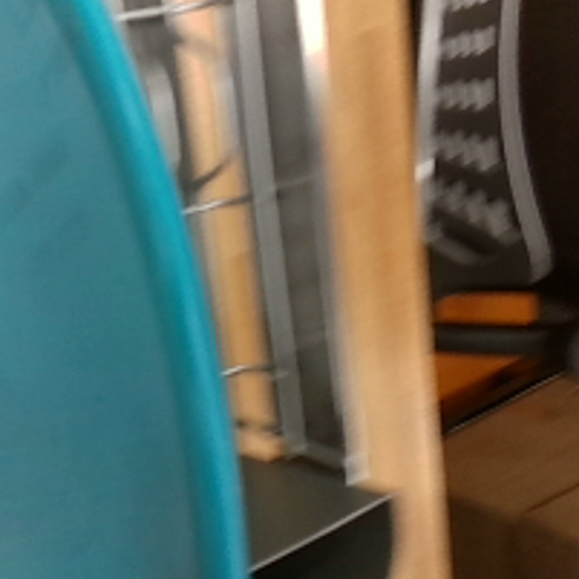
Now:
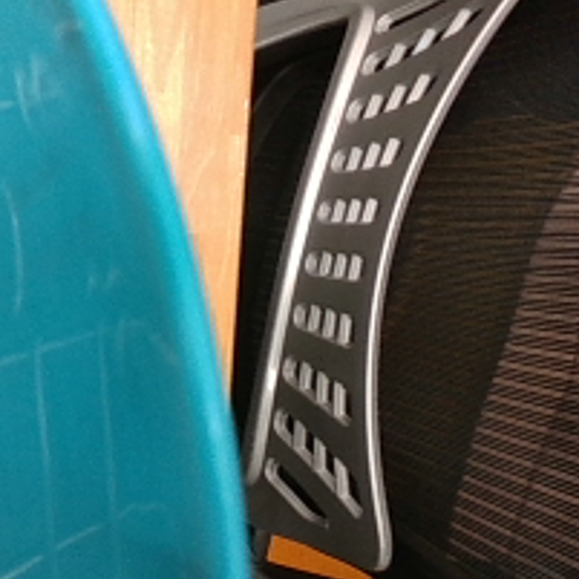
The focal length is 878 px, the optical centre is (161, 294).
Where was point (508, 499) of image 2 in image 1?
out of view
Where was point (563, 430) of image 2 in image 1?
out of view
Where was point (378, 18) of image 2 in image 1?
out of view
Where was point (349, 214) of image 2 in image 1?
[464, 1]
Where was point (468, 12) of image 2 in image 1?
out of view
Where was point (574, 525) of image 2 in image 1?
out of view
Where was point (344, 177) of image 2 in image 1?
out of view
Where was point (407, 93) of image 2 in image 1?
out of view
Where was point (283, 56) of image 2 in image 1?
out of view
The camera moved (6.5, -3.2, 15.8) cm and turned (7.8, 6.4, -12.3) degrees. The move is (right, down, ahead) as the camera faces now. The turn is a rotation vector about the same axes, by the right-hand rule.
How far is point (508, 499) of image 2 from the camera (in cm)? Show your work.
Match in image 1: out of view, so can't triangulate
Depth by eye ~ 50.7 cm
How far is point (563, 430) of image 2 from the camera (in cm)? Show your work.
Match in image 1: out of view, so can't triangulate
Depth by eye ~ 48.4 cm
